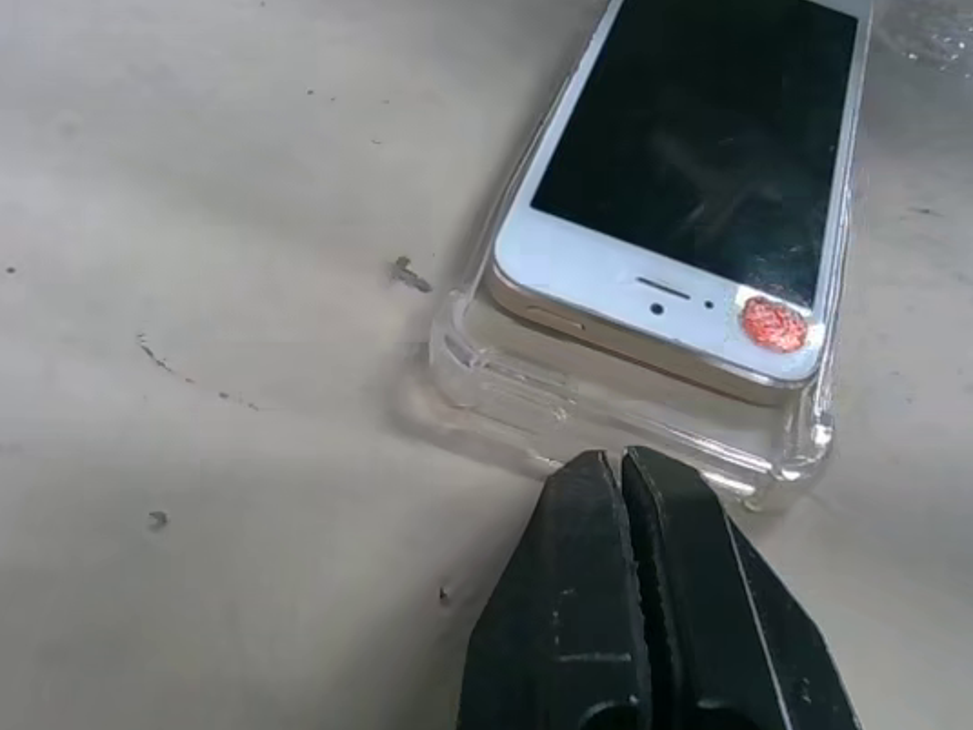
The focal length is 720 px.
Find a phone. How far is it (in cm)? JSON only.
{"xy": [672, 233], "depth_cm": 11.8}
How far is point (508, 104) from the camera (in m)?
0.139
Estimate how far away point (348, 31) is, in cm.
14.1
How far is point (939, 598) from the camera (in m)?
0.099
